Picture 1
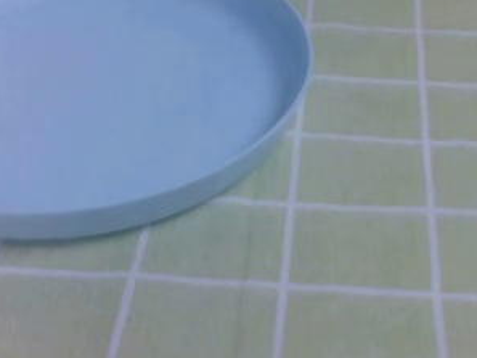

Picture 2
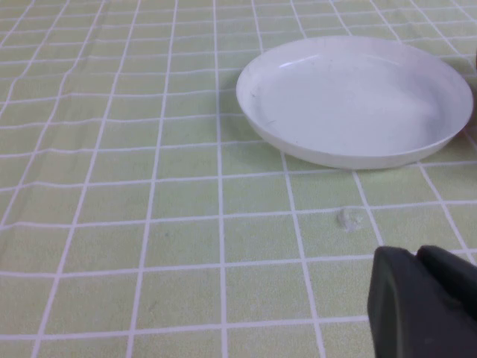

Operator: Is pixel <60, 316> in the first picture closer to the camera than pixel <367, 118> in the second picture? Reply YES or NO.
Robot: YES
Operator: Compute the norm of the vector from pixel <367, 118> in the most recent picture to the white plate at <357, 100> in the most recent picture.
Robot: About 3 centimetres
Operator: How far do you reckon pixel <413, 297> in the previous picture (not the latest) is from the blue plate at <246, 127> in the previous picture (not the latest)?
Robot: About 10 centimetres
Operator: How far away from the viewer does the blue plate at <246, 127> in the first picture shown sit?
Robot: About 36 centimetres
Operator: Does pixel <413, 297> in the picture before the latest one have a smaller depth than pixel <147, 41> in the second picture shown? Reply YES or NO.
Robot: YES
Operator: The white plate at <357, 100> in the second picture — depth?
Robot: About 39 centimetres
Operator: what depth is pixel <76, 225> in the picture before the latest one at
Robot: About 31 centimetres
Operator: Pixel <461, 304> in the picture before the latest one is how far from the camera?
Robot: About 30 centimetres
